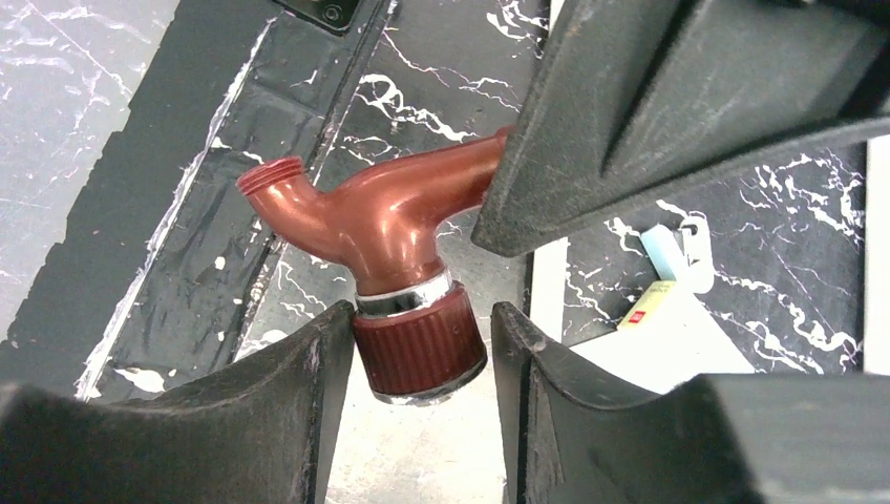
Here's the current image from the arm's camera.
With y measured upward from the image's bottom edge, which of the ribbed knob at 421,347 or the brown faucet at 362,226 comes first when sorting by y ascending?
the ribbed knob
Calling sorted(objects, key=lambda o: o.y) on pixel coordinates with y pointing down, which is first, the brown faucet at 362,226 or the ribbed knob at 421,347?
the brown faucet
